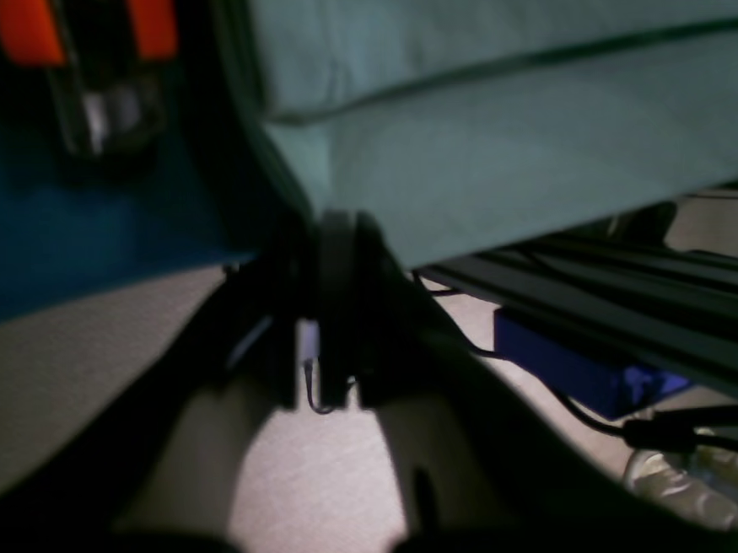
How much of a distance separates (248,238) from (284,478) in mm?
1008

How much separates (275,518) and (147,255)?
107.4 cm

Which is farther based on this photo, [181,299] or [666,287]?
[181,299]

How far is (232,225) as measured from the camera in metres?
0.115

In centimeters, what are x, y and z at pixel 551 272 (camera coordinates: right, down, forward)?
(13.8, -0.3, 36.4)

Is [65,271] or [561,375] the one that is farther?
[561,375]

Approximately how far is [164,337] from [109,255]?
805mm

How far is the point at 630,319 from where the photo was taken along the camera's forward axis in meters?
0.317

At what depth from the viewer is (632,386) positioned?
326mm

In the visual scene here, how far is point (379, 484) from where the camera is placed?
111.9 cm

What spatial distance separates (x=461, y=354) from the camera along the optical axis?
73mm

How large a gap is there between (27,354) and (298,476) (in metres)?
0.601

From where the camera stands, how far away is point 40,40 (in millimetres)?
79

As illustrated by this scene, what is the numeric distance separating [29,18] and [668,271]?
13.35 inches

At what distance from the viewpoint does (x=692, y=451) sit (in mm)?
301

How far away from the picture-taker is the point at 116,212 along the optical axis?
10.2 cm

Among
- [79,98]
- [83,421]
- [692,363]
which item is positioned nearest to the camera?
[79,98]

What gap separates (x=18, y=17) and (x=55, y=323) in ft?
2.744

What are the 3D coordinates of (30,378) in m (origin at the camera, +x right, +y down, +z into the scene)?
(-0.594, 0.180, 0.748)

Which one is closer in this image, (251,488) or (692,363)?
(692,363)

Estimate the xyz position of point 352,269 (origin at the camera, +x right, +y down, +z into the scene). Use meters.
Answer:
(-0.004, -0.001, 0.097)

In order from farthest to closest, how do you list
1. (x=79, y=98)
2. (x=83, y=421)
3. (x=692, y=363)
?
(x=83, y=421), (x=692, y=363), (x=79, y=98)

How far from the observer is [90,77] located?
8.5cm
